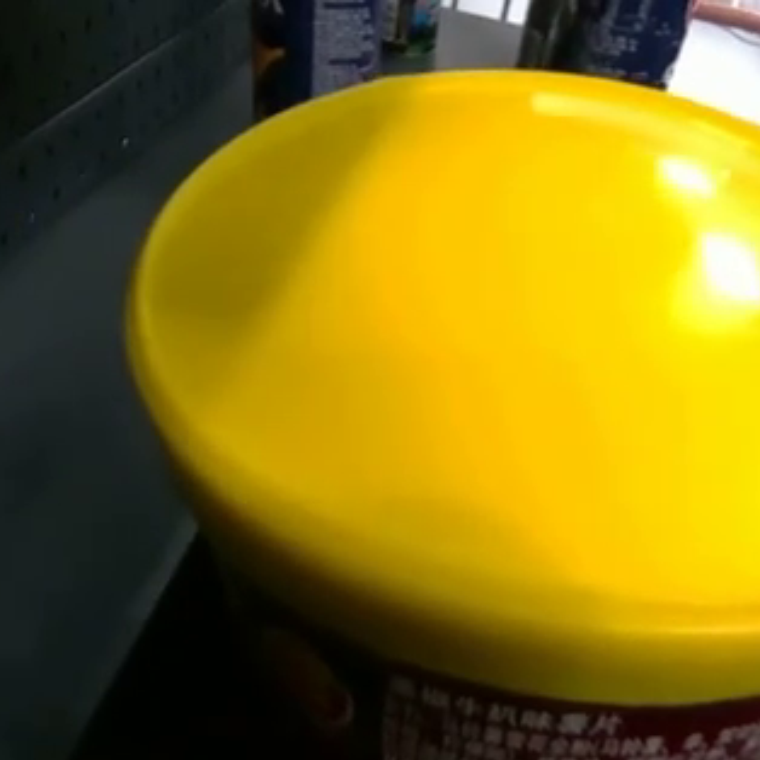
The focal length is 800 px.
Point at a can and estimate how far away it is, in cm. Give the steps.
Position in the image: (332, 61)
Edges: (252, 59), (378, 59)
Size in pixels = 378 − 252 = 126 px
Real size ≈ 6.2 cm
Depth = focal length × real size ÷ size in pixels = 800 × 6.2 ÷ 126 = 39.4 cm
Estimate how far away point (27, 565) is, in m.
0.277
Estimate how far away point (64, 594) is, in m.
0.272
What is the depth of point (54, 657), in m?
0.257
